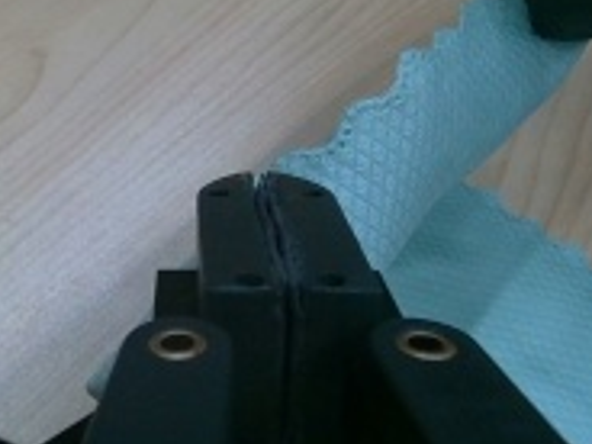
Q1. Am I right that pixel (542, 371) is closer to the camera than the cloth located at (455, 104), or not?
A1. No.

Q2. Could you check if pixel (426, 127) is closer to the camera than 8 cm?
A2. No.

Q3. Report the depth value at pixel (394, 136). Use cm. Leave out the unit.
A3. 14.2

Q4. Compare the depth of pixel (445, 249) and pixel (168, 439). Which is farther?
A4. pixel (445, 249)

